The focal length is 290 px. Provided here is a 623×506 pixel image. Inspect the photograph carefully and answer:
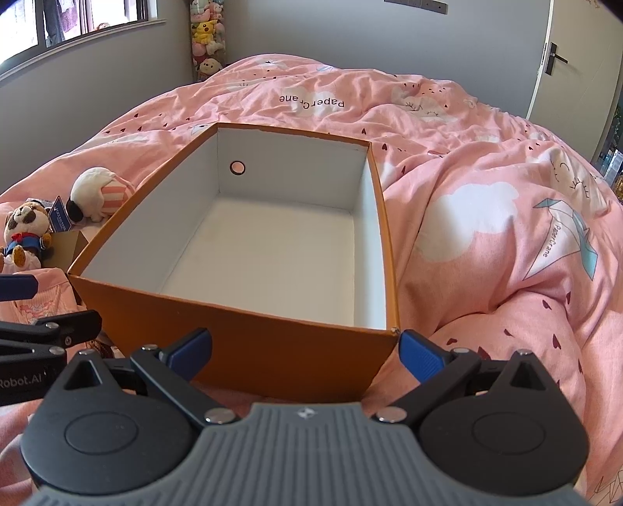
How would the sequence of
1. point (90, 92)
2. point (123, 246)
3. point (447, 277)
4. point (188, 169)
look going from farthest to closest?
point (90, 92), point (188, 169), point (447, 277), point (123, 246)

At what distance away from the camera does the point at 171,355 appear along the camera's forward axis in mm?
87

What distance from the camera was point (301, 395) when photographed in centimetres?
18.5

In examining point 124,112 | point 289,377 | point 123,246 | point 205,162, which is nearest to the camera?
point 289,377

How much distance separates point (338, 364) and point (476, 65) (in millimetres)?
2167

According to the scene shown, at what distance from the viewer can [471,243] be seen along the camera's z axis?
0.250 metres

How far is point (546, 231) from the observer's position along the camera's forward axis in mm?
215

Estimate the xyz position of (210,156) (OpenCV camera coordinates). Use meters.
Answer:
(-0.131, -0.146, 0.366)

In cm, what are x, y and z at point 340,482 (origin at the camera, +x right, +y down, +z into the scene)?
(0.6, 3.6, 3.8)

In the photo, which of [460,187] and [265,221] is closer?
[460,187]

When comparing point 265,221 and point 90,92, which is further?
point 90,92

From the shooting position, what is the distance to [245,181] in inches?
16.42

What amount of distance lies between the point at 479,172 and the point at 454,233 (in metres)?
0.124

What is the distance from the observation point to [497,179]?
285 mm

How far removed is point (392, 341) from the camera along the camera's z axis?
5.36 inches

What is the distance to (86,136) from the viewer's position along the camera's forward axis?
3.901ft

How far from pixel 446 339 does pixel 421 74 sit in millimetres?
2042

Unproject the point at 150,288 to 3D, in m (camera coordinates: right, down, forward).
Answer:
(-0.157, 0.025, 0.264)

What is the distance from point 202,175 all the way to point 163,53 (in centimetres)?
196.5

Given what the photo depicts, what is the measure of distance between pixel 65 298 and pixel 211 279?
6.61 inches

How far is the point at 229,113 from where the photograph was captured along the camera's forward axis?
2.057 ft

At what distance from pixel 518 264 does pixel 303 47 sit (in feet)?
7.116

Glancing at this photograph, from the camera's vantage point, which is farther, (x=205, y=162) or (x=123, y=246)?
(x=205, y=162)
